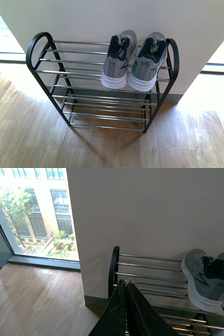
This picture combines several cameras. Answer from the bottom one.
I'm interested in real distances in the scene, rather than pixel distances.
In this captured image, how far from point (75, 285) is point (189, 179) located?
975mm

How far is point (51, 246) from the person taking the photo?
3.841 ft

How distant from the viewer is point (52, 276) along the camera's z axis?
3.789 feet

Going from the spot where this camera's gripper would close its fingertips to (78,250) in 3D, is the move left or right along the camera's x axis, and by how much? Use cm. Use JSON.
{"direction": "left", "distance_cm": 16.5}

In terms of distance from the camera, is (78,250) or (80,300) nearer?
(78,250)

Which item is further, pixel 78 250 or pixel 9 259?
pixel 9 259

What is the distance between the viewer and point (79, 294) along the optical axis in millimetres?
1029

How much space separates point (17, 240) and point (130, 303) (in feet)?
4.54

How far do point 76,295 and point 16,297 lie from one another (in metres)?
0.43

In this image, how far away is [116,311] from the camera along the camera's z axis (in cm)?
6.7

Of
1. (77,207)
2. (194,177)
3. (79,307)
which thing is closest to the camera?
(194,177)

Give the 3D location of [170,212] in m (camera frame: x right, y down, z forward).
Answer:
(0.209, -0.148, 0.493)

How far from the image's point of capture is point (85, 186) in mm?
488

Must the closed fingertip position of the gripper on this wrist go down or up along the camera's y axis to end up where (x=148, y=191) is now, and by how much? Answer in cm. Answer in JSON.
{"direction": "up", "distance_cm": 23.0}

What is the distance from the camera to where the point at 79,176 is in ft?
1.54

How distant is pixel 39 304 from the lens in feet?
3.13

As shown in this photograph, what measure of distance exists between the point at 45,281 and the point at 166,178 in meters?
1.08

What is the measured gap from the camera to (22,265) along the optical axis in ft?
4.08

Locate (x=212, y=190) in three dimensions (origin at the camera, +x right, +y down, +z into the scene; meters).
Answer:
(0.316, -0.197, 0.435)

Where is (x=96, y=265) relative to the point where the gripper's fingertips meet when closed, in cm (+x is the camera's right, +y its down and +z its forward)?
(-8.7, 3.5, 59.1)

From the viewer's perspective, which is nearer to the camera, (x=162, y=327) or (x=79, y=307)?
(x=162, y=327)

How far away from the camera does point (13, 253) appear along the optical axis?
123.1 centimetres

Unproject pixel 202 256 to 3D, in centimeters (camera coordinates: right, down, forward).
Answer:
(28.4, 0.7, 43.5)

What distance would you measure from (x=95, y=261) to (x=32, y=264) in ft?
2.74

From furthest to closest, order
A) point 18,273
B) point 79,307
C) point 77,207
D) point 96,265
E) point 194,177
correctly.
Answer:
point 18,273 > point 79,307 > point 96,265 > point 77,207 > point 194,177

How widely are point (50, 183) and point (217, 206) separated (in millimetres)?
844

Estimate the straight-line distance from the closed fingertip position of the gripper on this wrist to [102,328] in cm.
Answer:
4.7
